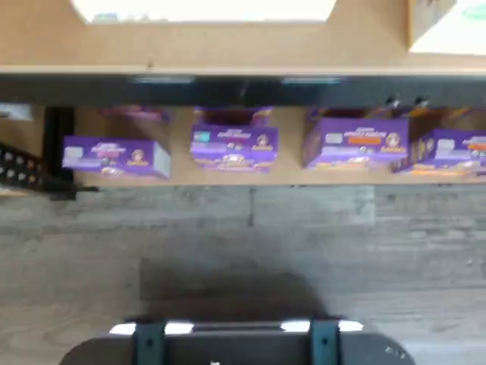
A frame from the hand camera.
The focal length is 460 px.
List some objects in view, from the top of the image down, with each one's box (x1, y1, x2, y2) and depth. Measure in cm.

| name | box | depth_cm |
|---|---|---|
| white box | [408, 0, 486, 56] | 24.1 |
| white box | [0, 103, 34, 122] | 83.8 |
| purple snack box | [99, 105, 171, 123] | 86.5 |
| purple snack box | [194, 106, 273, 127] | 84.4 |
| purple snack box | [304, 118, 409, 170] | 72.8 |
| purple snack box | [191, 125, 278, 173] | 73.0 |
| purple snack box | [392, 129, 486, 176] | 74.9 |
| purple snack box | [62, 136, 171, 178] | 72.0 |

